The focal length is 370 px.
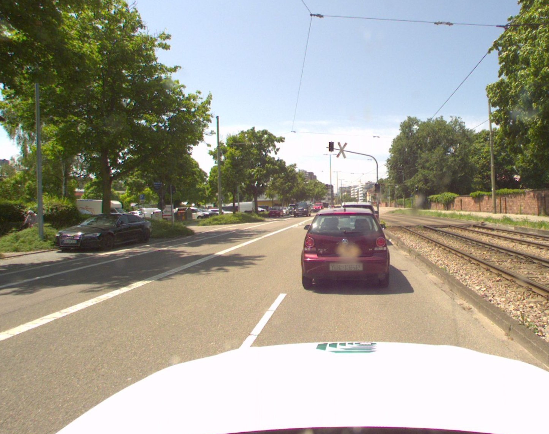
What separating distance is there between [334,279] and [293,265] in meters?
3.16

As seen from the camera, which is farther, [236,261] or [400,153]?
[400,153]

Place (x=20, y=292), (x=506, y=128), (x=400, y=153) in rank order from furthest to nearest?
(x=400, y=153) → (x=506, y=128) → (x=20, y=292)

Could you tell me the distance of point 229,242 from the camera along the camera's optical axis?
1629 cm

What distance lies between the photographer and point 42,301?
6924 millimetres

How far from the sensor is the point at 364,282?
638 centimetres

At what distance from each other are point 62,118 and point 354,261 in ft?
63.0

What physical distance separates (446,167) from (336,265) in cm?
6160

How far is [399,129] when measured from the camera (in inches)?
2761

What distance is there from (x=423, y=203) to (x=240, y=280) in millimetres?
66737

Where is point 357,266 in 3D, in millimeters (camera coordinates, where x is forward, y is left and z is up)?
(6170, -1446, -836)

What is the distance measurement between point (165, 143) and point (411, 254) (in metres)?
16.9

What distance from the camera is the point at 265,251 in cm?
1254

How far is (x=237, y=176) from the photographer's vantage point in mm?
39915

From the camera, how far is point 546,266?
308 inches

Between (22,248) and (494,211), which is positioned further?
(494,211)

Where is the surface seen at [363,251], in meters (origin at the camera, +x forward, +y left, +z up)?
(6.23, -1.57, -0.60)

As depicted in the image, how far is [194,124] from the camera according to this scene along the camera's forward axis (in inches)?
845

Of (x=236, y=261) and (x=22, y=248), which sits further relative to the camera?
(x=22, y=248)

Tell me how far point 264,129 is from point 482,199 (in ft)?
94.6

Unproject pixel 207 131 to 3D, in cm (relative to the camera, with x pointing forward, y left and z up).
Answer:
(2389, 393, 523)

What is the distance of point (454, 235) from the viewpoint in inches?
610

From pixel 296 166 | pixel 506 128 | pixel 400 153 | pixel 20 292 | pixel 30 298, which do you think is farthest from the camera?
pixel 296 166
